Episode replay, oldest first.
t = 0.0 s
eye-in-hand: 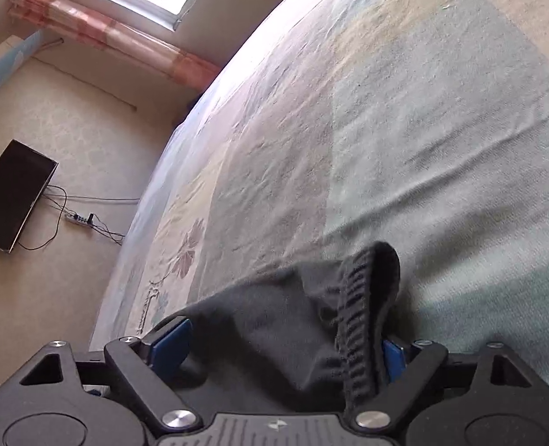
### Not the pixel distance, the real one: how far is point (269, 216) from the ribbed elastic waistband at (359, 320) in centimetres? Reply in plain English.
Roughly 18.8 centimetres in a straight line.

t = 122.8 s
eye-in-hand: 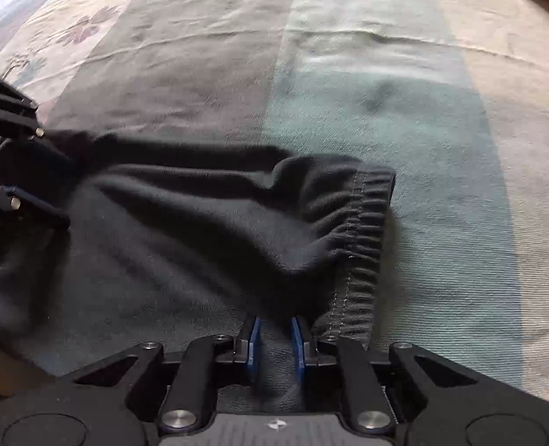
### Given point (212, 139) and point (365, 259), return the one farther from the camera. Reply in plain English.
Farther: point (212, 139)

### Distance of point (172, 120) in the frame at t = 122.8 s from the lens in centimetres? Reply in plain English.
Roughly 24.2 centimetres.

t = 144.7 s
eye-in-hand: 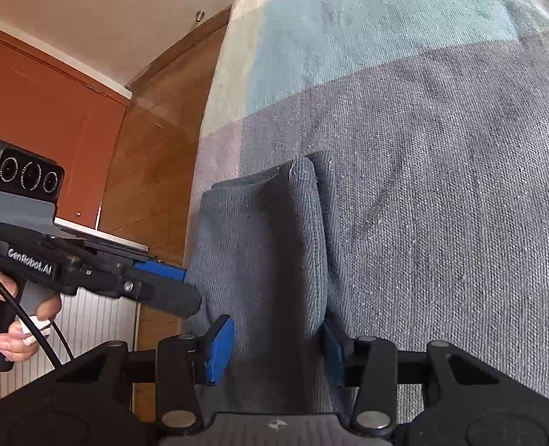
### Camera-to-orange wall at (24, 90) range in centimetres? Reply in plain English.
The camera is 120.9 centimetres from the orange wall at (24, 90).

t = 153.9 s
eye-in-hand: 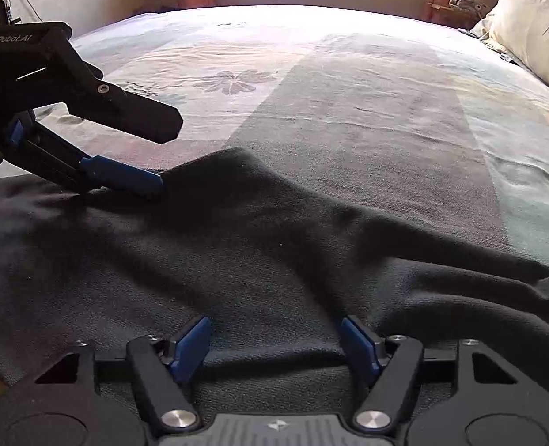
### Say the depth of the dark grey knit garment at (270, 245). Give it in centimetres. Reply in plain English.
It's roughly 18.9 centimetres from the lens.

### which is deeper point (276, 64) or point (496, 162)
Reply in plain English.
Point (276, 64), I'd say.

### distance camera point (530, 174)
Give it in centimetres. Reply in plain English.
26.0 centimetres, roughly.

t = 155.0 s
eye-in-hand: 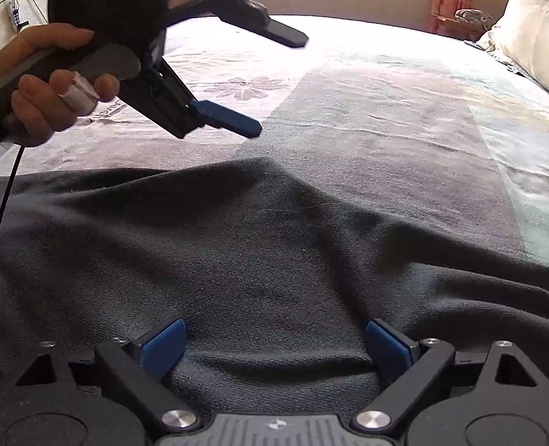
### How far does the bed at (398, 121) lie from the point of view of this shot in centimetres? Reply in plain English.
Estimated at 33.2 centimetres.

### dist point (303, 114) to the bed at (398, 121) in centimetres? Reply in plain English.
The distance is about 10.4 centimetres.

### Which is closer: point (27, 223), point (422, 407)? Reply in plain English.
Point (422, 407) is nearer the lens.

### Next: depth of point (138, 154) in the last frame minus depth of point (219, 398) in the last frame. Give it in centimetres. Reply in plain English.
Depth difference is 17.1 centimetres.

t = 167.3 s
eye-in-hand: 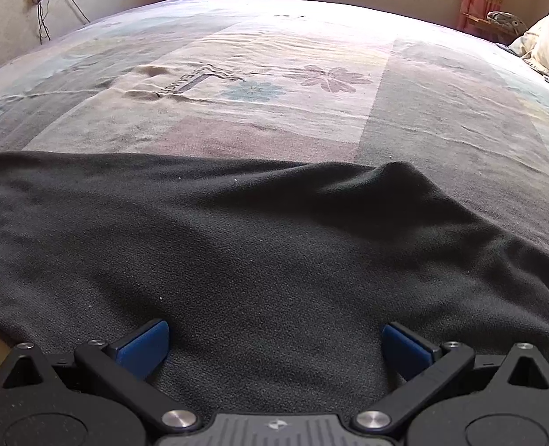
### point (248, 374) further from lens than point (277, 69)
No

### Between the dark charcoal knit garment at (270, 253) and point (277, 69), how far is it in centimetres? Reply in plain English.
I'd say 33.8 centimetres.

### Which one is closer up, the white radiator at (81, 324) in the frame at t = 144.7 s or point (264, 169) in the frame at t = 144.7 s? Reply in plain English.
Point (264, 169) in the frame at t = 144.7 s is nearer.

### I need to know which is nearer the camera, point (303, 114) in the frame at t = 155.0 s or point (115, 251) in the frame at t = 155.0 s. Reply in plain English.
Point (115, 251) in the frame at t = 155.0 s is nearer.

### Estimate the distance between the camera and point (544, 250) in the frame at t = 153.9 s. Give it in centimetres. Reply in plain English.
It's 18.6 centimetres away.

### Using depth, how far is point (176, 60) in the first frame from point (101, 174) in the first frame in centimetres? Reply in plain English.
It comes to 107.3 centimetres.

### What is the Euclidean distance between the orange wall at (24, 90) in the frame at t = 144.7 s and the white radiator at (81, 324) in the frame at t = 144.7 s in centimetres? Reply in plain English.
~123.9 centimetres

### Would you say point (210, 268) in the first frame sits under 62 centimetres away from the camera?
Yes

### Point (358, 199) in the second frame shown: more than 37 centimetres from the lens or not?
No

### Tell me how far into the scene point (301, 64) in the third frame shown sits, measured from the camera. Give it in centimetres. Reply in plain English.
Its depth is about 24.4 centimetres.

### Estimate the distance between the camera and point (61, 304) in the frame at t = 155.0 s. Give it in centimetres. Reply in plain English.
15.3 centimetres, roughly.

